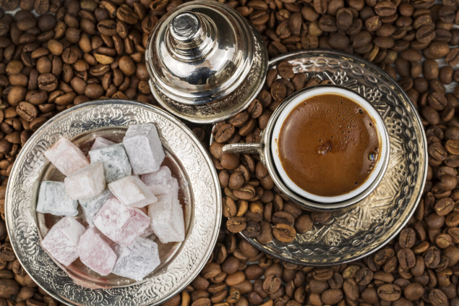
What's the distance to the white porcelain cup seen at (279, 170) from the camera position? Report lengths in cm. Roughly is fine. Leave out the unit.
27

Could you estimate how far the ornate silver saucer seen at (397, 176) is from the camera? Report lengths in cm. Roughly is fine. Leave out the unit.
32

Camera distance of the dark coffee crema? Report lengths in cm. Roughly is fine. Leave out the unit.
27

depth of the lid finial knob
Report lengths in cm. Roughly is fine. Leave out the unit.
27

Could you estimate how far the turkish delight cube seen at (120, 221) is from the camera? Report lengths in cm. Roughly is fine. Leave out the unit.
30

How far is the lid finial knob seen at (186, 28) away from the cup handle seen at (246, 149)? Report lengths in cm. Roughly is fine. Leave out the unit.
7

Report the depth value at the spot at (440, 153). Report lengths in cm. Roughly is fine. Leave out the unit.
33

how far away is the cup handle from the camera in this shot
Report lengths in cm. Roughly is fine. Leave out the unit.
29

